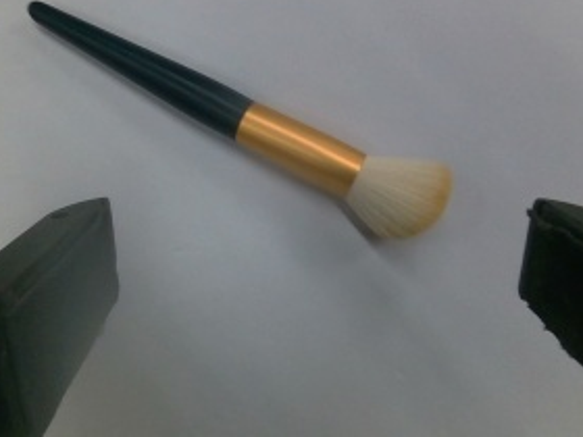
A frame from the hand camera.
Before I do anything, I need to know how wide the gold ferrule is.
17 millimetres
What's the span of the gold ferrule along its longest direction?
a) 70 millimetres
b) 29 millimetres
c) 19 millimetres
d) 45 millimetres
d
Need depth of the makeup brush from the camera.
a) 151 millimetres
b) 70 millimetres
a
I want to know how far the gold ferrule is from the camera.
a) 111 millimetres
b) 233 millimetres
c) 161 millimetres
c
